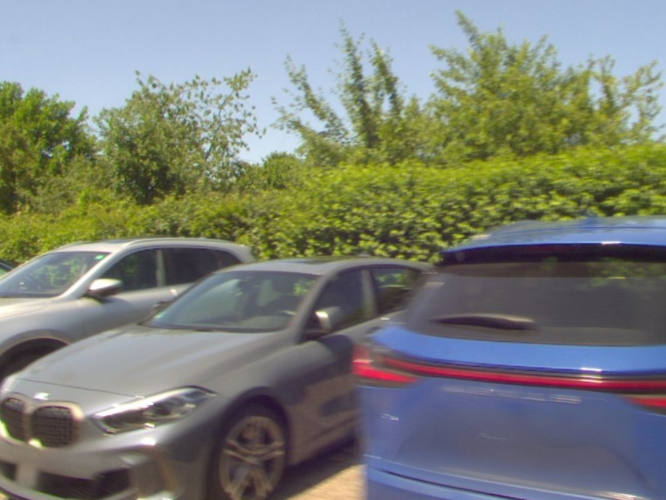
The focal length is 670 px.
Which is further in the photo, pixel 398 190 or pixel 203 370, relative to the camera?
pixel 398 190

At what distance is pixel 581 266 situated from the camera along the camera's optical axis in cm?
240

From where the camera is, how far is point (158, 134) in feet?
79.4

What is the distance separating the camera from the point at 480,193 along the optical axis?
8.79m

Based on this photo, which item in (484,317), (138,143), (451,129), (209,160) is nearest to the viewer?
(484,317)

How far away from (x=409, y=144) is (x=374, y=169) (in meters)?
1.91

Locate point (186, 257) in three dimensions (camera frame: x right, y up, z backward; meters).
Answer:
(-1.94, -0.10, -9.20)

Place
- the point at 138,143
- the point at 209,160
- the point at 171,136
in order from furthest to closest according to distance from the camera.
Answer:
the point at 209,160 → the point at 171,136 → the point at 138,143

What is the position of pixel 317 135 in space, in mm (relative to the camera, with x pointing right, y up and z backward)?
(-228, 1782, -11055)

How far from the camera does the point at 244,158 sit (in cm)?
2864

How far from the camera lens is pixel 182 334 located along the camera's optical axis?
476cm

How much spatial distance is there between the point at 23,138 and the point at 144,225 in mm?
14748

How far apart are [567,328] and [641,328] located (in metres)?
0.29

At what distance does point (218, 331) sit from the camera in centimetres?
485

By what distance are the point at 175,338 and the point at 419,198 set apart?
539 centimetres

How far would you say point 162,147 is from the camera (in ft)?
73.6

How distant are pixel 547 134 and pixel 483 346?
9990 mm

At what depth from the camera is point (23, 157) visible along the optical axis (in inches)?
965

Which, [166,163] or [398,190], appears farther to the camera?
[166,163]

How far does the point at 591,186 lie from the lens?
7.53 m

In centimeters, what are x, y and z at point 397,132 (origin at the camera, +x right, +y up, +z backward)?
(111, 190, -1142)

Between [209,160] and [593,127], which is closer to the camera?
[593,127]

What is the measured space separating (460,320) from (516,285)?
13.2 inches
